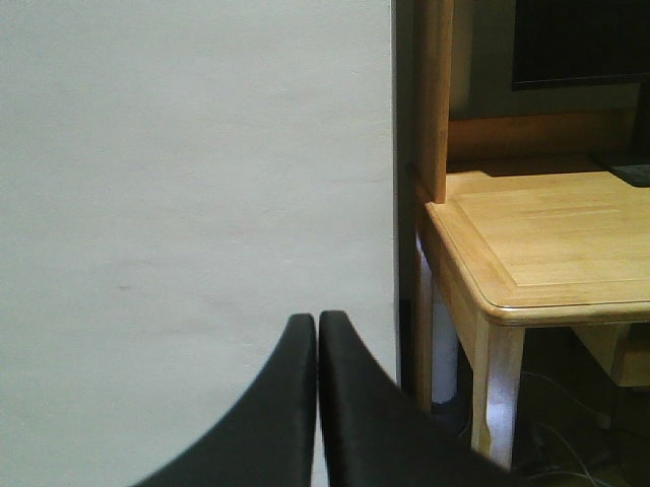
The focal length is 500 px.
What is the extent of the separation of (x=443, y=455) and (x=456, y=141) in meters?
0.895

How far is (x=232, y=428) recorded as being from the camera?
77mm

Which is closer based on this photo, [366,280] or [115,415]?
[366,280]

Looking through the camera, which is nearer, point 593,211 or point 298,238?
point 593,211

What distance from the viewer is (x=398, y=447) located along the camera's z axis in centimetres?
6.5

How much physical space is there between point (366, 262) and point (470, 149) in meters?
0.310

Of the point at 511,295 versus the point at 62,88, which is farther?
the point at 62,88

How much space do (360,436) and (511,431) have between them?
632 mm

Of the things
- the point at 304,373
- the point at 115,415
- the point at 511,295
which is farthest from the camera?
the point at 115,415

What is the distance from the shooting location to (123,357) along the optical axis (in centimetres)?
89.0

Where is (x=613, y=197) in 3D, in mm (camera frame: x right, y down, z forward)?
(419, -35, 714)

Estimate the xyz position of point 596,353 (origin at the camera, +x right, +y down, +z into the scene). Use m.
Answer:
(0.373, 0.174, 0.674)

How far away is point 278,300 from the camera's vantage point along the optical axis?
850 millimetres

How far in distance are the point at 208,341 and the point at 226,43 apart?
0.495m

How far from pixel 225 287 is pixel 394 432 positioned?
2.592 feet

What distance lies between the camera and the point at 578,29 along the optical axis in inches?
27.16

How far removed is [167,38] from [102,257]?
0.369m

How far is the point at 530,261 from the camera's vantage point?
57.3cm

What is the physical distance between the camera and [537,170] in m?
0.826

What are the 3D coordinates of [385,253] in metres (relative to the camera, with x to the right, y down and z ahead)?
(0.110, 0.048, 0.779)

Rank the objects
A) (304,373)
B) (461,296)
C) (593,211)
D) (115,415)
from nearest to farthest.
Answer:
(304,373) < (461,296) < (593,211) < (115,415)

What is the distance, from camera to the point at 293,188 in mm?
783

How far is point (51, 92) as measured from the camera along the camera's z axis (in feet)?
2.345
